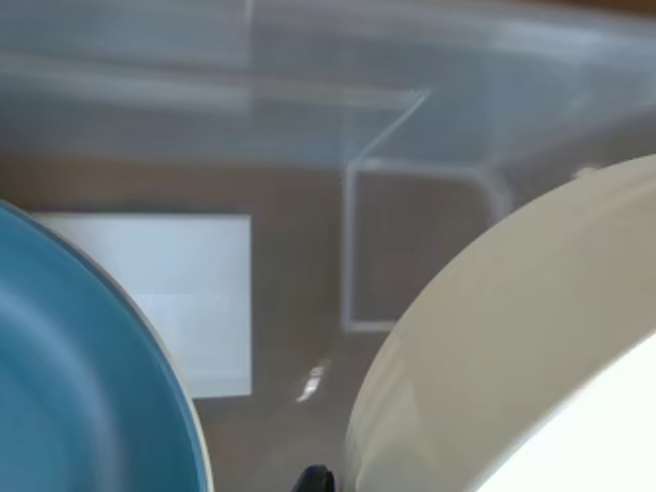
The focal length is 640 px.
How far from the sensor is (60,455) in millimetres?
222

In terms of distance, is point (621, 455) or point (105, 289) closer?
point (621, 455)

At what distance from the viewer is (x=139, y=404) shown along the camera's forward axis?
20.4 cm

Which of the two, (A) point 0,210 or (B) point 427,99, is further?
(B) point 427,99

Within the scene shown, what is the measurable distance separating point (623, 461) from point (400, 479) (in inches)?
2.65

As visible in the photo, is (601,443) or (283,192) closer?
(601,443)

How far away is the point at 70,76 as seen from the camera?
0.670ft

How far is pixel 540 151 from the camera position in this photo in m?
0.29

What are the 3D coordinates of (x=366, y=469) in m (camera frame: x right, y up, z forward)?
(0.005, -0.030, 0.084)

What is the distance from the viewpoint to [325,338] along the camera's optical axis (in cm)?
27.4

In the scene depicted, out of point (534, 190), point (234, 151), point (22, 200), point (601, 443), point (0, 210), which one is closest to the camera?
point (601, 443)

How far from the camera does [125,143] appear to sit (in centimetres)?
25.0

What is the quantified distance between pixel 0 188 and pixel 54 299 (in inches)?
2.61

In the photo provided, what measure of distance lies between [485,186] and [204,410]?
159 millimetres

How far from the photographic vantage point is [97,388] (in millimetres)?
213

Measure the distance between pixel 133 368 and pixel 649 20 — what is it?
30.0cm

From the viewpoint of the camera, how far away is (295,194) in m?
0.27

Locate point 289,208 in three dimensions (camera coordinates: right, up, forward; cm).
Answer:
(-1.6, 1.5, 27.2)

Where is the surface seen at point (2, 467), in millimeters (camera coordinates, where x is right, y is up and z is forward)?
(-111, -76, 218)

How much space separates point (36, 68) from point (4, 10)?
38 mm

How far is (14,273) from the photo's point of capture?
0.20 m

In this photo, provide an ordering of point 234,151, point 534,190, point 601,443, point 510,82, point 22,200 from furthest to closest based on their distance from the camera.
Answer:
point 534,190 → point 234,151 → point 22,200 → point 510,82 → point 601,443

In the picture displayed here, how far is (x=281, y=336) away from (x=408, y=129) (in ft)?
0.33
